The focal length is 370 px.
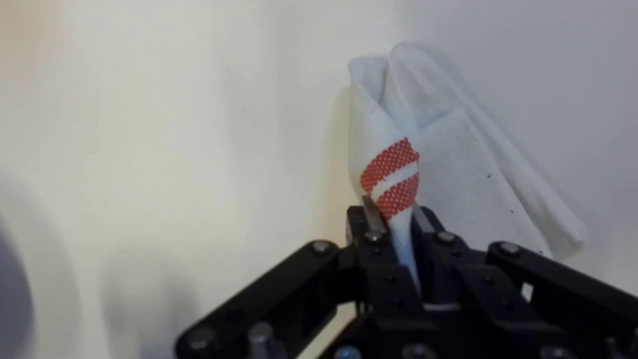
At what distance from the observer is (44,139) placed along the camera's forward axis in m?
0.27

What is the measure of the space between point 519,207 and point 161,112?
22.3 cm

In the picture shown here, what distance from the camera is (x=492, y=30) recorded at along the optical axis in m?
0.19

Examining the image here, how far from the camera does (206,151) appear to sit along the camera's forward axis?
0.24 meters

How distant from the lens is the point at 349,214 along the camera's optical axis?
158mm

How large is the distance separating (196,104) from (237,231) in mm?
87

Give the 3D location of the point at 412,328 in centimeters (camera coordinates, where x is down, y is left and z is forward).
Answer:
(3.2, -2.0, 7.9)

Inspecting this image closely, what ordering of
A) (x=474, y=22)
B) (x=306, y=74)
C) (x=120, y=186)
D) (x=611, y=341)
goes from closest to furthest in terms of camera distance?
1. (x=611, y=341)
2. (x=474, y=22)
3. (x=306, y=74)
4. (x=120, y=186)

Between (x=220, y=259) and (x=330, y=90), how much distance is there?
0.14 meters

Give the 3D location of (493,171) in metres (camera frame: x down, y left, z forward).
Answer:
(-0.005, -0.092, 0.194)

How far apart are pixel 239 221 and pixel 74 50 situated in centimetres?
16.1

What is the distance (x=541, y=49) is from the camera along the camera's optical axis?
18.4 centimetres

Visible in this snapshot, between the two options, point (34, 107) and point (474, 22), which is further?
point (34, 107)

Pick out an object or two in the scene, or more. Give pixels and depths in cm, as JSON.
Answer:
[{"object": "towel", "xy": [463, 179], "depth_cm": 19.7}]

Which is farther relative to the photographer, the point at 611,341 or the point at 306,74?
the point at 306,74

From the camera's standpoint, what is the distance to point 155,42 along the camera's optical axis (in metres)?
0.23

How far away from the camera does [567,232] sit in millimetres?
193

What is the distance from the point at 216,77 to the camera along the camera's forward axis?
0.745 ft
